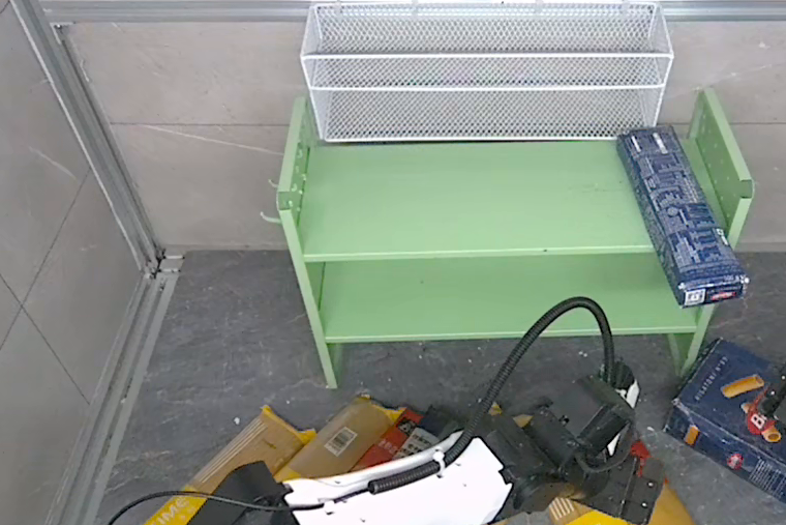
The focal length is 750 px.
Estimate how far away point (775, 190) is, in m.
1.16
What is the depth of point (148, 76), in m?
1.02
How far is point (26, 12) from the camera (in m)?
0.91
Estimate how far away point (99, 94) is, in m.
1.05
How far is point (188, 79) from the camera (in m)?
1.03
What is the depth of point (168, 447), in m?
1.00
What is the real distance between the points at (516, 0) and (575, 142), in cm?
18.4
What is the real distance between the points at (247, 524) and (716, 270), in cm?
51.6
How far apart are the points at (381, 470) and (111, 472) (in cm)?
60.5
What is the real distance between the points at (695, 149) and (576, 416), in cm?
47.7
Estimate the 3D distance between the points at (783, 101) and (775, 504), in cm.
55.3
